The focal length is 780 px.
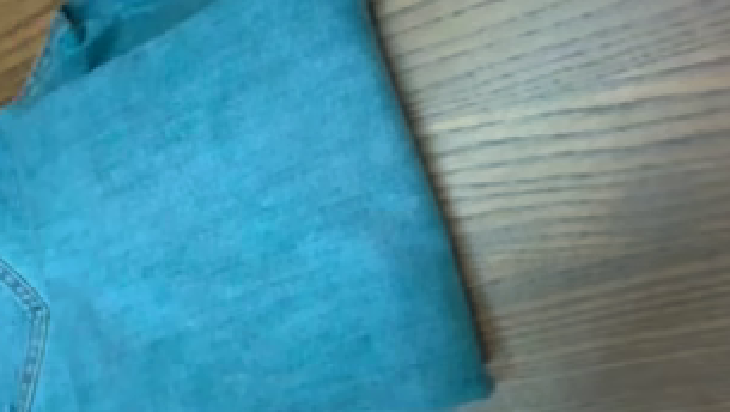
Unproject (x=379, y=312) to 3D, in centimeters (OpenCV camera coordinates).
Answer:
(0.5, 4.3, 32.3)

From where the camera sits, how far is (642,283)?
1.122 feet

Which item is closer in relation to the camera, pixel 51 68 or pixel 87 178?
pixel 87 178

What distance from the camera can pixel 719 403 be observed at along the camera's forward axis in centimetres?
33.8

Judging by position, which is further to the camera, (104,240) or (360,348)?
(104,240)

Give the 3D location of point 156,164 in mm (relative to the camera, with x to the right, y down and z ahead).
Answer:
(-96, -19, 348)

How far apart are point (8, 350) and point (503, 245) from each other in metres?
0.265

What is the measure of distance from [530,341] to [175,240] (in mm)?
162

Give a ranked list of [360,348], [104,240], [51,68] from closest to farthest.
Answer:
[360,348] < [104,240] < [51,68]

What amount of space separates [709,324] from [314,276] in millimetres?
158

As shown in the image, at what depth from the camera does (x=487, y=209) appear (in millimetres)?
355

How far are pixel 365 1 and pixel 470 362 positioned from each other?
0.158 m

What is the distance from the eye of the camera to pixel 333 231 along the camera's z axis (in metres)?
0.327

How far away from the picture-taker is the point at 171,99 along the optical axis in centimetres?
34.6

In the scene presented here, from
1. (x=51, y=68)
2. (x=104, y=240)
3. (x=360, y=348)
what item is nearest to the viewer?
(x=360, y=348)

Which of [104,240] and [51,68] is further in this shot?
[51,68]

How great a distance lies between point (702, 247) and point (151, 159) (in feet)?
0.768

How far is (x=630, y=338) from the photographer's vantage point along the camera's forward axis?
0.344 meters

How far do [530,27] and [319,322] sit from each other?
155 mm

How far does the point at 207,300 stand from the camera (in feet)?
1.143

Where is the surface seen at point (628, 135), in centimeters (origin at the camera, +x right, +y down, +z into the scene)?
(10.6, -3.0, 34.1)

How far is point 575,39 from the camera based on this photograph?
1.126 ft

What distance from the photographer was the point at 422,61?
0.358 metres
